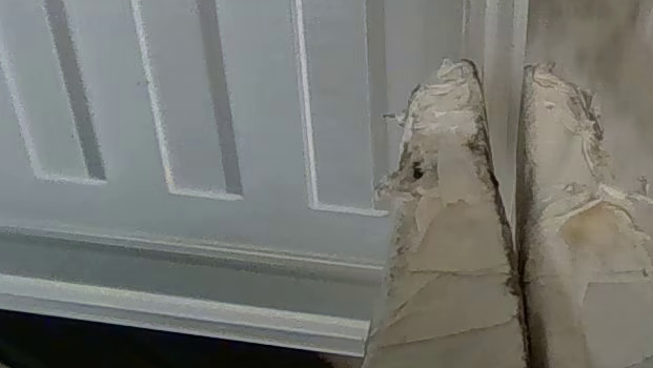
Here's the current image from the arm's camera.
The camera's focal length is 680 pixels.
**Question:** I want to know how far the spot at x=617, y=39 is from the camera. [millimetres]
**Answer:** Roughly 448 millimeters

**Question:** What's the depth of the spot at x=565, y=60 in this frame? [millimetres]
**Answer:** Roughly 463 millimeters

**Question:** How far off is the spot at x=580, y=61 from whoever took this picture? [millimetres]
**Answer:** Roughly 460 millimeters

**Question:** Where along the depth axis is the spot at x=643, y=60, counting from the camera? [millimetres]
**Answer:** Roughly 448 millimeters

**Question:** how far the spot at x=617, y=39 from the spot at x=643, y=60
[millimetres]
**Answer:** Roughly 24 millimeters

